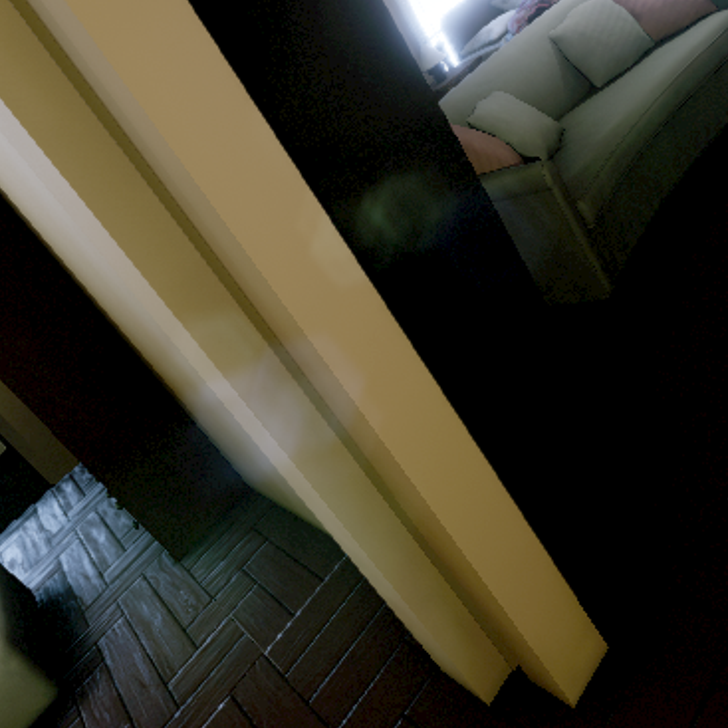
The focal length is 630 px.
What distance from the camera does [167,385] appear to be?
2.57 m

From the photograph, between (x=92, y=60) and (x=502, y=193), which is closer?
(x=92, y=60)

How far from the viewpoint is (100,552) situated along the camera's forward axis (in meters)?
3.22

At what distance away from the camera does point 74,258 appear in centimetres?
209

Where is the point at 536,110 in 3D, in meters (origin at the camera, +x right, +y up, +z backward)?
(0.76, 1.14, -2.77)

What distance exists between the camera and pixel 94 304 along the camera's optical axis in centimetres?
245

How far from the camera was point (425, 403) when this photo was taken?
3.77 ft

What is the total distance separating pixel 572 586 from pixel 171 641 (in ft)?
4.98

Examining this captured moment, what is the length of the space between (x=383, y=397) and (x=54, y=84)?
2.37 feet

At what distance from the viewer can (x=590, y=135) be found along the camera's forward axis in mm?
2648

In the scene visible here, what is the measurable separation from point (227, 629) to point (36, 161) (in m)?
1.78

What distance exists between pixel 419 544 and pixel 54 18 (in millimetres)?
1167

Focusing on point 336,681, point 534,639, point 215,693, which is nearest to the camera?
point 534,639

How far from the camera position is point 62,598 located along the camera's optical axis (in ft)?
10.0

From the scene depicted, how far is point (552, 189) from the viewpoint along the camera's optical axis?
7.18 feet

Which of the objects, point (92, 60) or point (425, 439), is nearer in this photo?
point (92, 60)

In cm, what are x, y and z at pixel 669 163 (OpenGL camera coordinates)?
(133, 89, -278)

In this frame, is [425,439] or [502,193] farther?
[502,193]

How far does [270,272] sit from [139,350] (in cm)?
166

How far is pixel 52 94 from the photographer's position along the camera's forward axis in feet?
2.99

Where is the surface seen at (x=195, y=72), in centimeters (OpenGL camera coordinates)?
(-24, 42, -86)

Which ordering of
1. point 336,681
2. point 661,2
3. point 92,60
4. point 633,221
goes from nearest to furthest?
1. point 92,60
2. point 336,681
3. point 633,221
4. point 661,2

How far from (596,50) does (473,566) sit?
2.74m
